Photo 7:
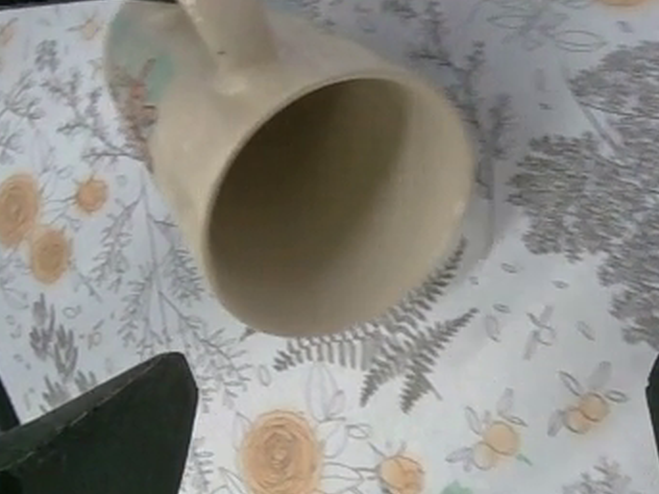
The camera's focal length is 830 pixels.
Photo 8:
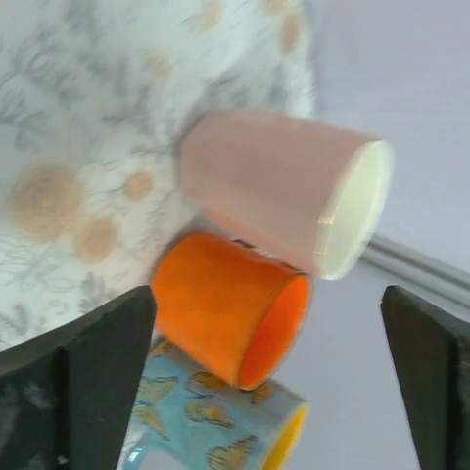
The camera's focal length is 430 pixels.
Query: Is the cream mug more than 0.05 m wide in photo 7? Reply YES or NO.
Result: YES.
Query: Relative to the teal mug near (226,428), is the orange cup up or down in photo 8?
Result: Up.
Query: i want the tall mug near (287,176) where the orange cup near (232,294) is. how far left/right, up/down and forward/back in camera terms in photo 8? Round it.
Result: 0.03 m to the left, 0.06 m down, 0.05 m forward.
